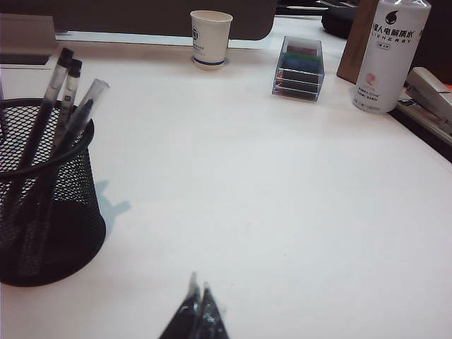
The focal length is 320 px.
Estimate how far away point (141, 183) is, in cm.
31.5
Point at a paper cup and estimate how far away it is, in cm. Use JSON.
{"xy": [210, 25], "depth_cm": 52.6}
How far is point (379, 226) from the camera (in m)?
0.300
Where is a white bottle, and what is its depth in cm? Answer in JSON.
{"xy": [399, 20], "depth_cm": 41.9}
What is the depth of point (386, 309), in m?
0.231
